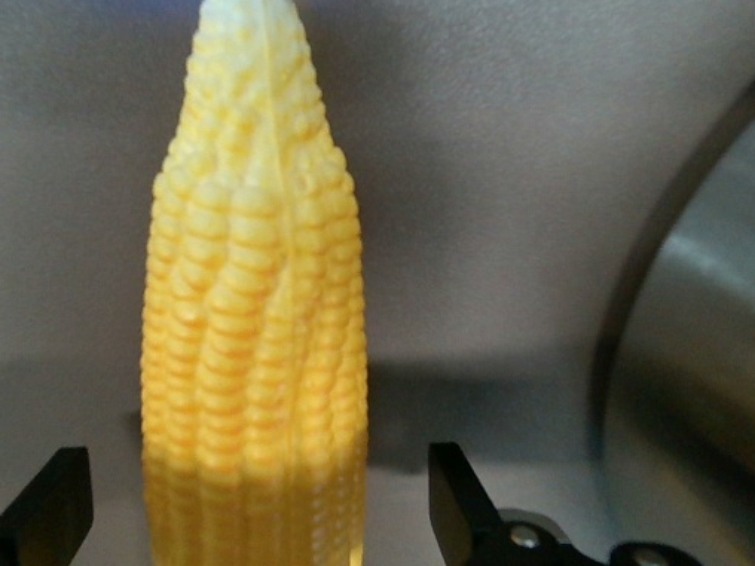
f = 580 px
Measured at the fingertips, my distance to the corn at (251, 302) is 8 cm.
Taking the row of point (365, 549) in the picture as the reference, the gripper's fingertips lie above it.
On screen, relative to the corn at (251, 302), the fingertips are lower.
